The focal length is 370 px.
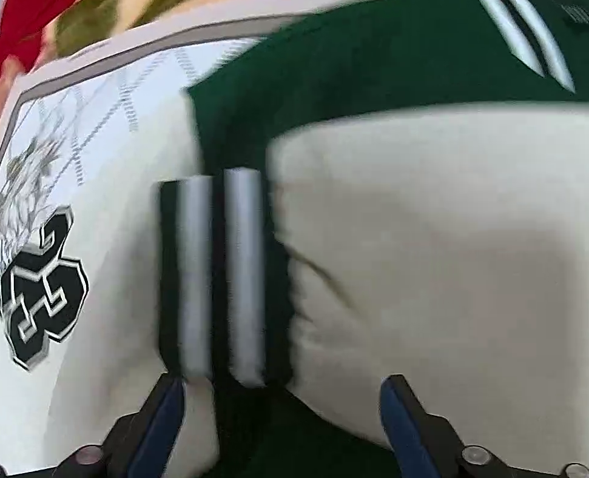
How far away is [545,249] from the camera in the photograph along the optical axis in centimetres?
10.9

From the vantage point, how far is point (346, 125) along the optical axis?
0.142 meters

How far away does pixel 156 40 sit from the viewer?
21.3 cm

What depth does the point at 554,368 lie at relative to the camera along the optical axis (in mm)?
98

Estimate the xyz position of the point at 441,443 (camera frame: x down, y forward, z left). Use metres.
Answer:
(0.046, 0.072, -0.035)

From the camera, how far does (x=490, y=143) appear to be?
4.90 inches

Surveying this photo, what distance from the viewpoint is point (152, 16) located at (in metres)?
0.238

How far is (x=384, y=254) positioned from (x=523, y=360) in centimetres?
6.1

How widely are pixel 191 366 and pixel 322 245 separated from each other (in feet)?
0.217

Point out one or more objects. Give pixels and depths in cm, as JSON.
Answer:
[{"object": "white sheet", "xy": [90, 116], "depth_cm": 20.8}]

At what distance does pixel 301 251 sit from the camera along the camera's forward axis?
0.449 ft

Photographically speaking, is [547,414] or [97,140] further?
[97,140]

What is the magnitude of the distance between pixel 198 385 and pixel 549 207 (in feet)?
0.479

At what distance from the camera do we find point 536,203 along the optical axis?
0.114 m

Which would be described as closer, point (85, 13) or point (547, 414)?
point (547, 414)

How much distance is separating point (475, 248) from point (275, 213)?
0.241 ft

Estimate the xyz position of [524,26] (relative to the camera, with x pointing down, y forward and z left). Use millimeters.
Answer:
(-104, 132, -108)

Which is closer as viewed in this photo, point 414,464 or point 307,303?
point 414,464
